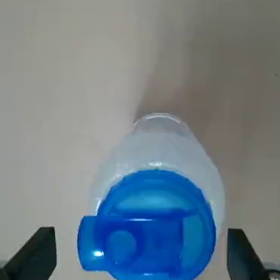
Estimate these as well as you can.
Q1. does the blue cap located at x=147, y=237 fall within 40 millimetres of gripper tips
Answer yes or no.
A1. yes

